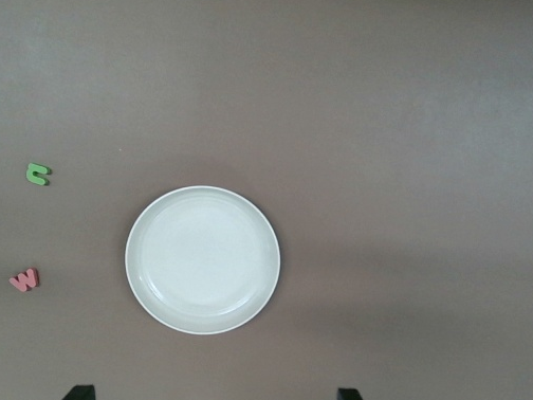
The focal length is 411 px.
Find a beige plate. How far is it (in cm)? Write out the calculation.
Position in the image: (203, 260)
Opposite edges: (125, 260), (280, 260)
Span in the image = 280 - 125 = 155 px
True span ~ 20.0 cm
Distance from the camera = focal length * true span / span in the image = 411 * 20.0 / 155 = 53.0 cm
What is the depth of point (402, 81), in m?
0.502
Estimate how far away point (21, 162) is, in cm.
51.4
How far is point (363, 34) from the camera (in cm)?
48.9
